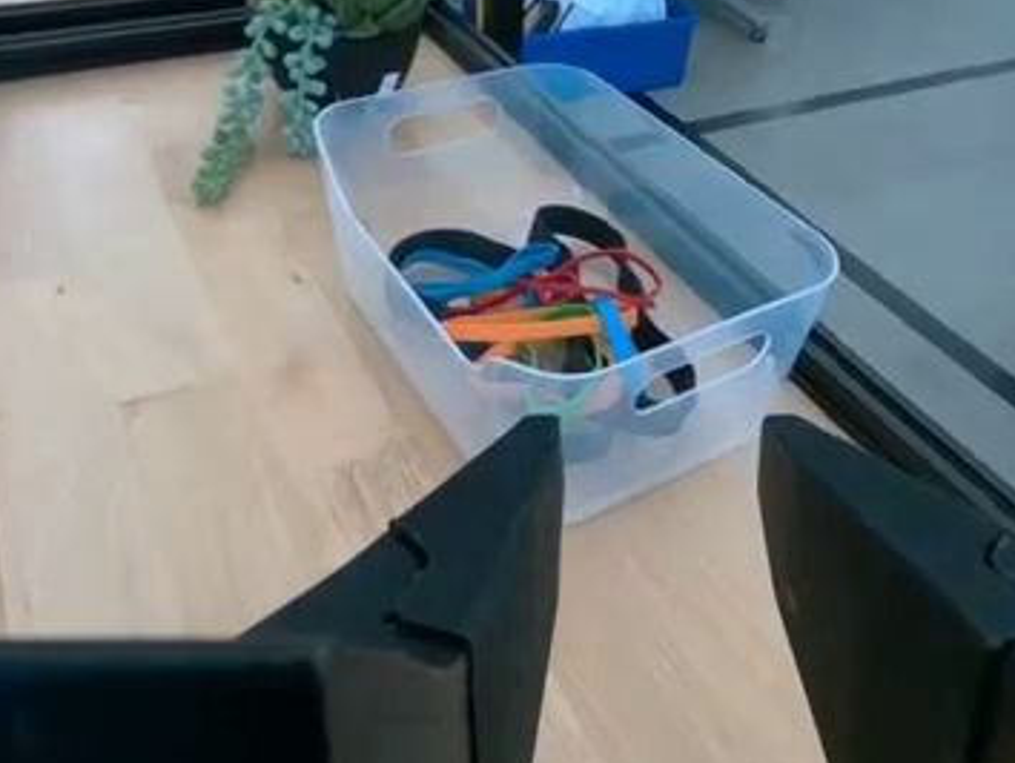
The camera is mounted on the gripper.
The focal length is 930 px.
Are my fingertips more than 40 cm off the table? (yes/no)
no

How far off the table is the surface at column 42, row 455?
0.0 cm

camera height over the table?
26.5 cm

